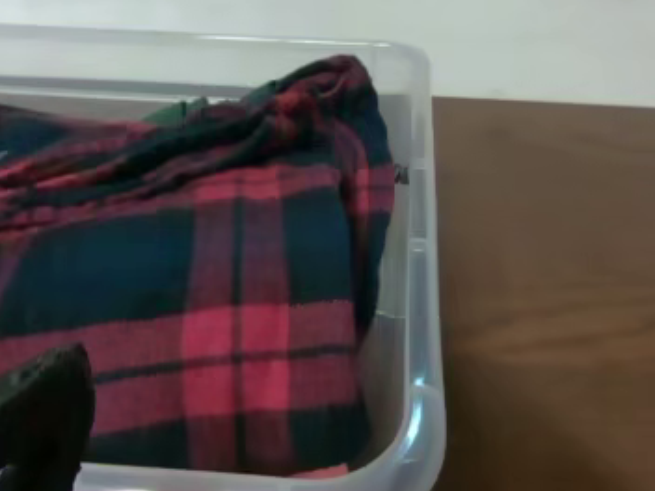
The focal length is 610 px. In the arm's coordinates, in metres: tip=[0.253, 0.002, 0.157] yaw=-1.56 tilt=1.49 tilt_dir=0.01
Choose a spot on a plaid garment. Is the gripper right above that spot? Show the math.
Plaid garment: pixel (172, 270)
Spot straight below the gripper: below the picture
Offset right in the picture ≈ -0.063 m
Offset up in the picture ≈ 0.070 m
Picture right, in the arm's axes = (cos(yaw), sin(yaw)) = (cos(-1.56), sin(-1.56)) = (0.011, -1.000)
Picture up, in the arm's axes = (-sin(yaw), cos(yaw)) = (1.000, 0.011)
Move = offset right * picture right + offset up * picture up = -0.063 * (0.011, -1.000) + 0.070 * (1.000, 0.011) = (0.069, 0.064) m
New position = tip + move = (0.253, 0.002) + (0.069, 0.064) = (0.322, 0.066) m
Distance to move = sqrt(0.069^2 + 0.064^2) = 0.094 m
Lined up (within 0.02 m)? 0.094 >= 0.02, so no
